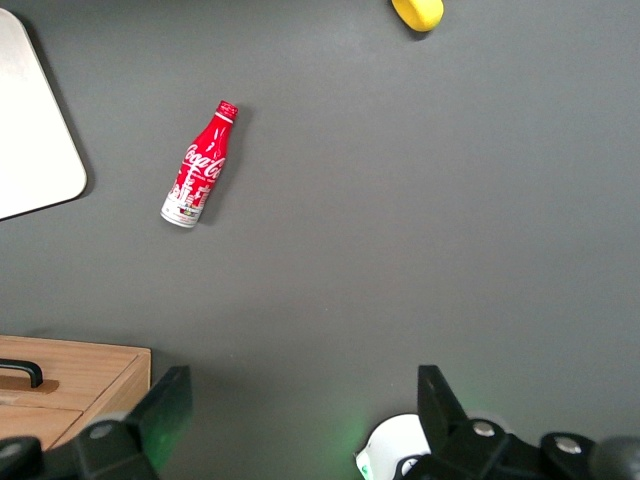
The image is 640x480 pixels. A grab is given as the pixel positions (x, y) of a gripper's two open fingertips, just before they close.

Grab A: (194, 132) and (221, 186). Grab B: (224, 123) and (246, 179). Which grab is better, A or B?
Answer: A

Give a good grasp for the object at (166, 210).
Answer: [[181, 154], [226, 176]]

